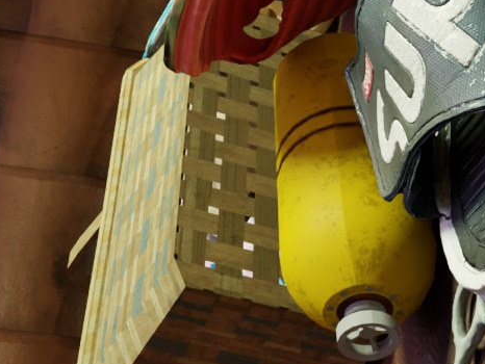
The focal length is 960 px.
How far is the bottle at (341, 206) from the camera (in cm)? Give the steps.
Endpoints: (279, 63), (395, 347)
Real span ≈ 14.4 cm
Span in pixels = √((395 - 279)² + (347 - 63)²) = 307 px
Depth = focal length × real span / span in pixels = 960 × 14.4 / 307 = 45.0 cm
